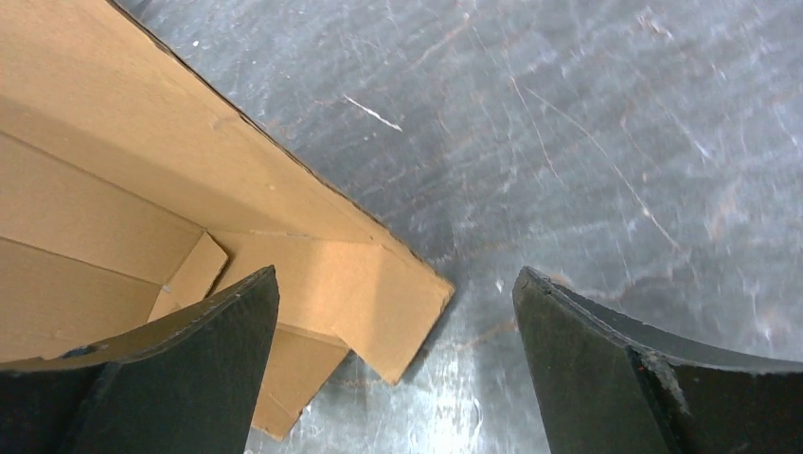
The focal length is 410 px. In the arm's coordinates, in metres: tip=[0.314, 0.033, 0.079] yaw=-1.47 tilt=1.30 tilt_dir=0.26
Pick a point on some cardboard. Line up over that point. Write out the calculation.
Cardboard: at (137, 238)
Spot straight below the gripper: (467, 305)
Offset right in the image: about -0.208 m
Offset up in the image: about 0.053 m
Image right, in the arm's axes = (cos(yaw), sin(yaw)) = (cos(-1.47), sin(-1.47)) = (0.101, -0.995)
Image up, in the arm's axes = (-sin(yaw), cos(yaw)) = (0.995, 0.101)
Move = offset right * image right + offset up * image up = -0.208 * (0.101, -0.995) + 0.053 * (0.995, 0.101) = (0.032, 0.212) m
Goal = tip + move = (0.314, 0.033) + (0.032, 0.212) = (0.346, 0.245) m
Length of the move = sqrt(0.032^2 + 0.212^2) = 0.214 m
Already lined up (within 0.02 m)? 0.214 >= 0.02, so no
